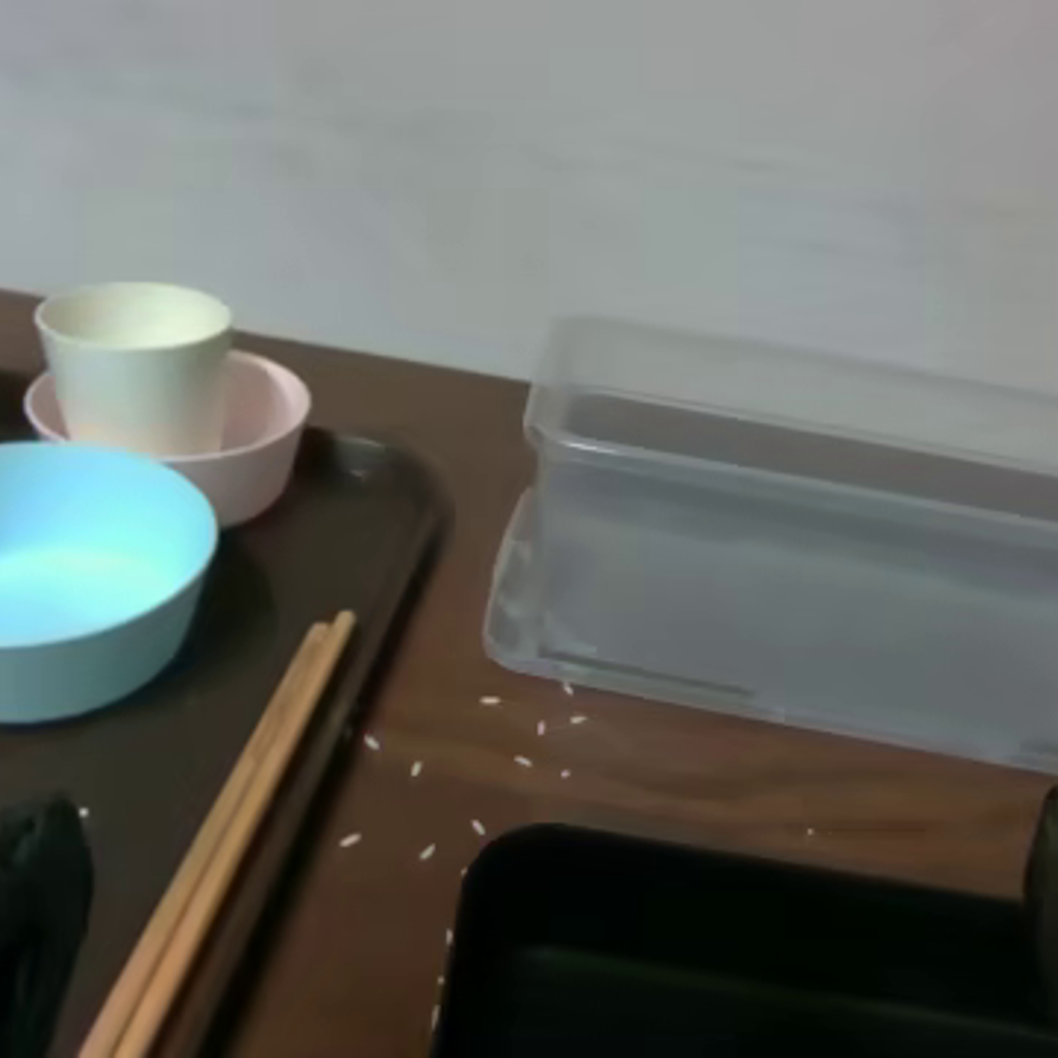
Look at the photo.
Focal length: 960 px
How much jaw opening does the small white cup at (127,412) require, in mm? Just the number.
64

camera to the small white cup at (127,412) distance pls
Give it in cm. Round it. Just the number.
38

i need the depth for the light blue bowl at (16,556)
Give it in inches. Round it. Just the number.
14

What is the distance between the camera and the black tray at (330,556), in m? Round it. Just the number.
0.42

